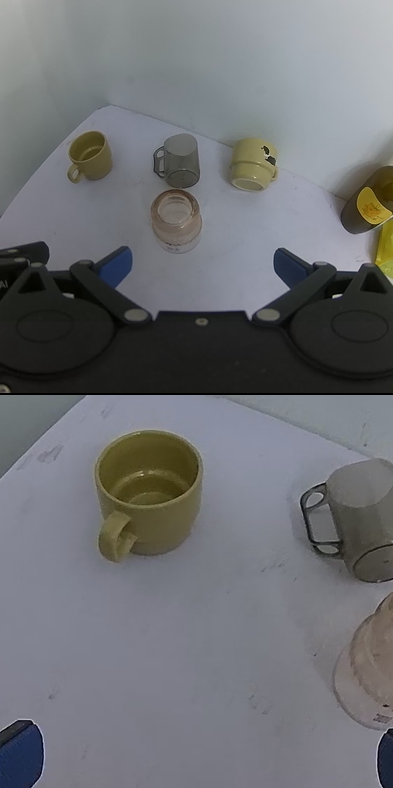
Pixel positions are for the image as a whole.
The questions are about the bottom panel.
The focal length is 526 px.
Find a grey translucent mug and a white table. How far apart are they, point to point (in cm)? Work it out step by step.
Grey translucent mug: pixel (368, 521), depth ≈ 41.9 cm
White table: pixel (155, 670), depth ≈ 39.9 cm
Offset across the image ≈ 20.9 cm
Depth offset = 41.9 - 39.9 = 2.0 cm
Distance = √(offset across the image² + depth offset²) = √(20.9² + 2.0²) = 21.0 cm
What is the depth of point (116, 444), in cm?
41.5
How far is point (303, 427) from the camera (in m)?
0.549
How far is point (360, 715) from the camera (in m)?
0.383
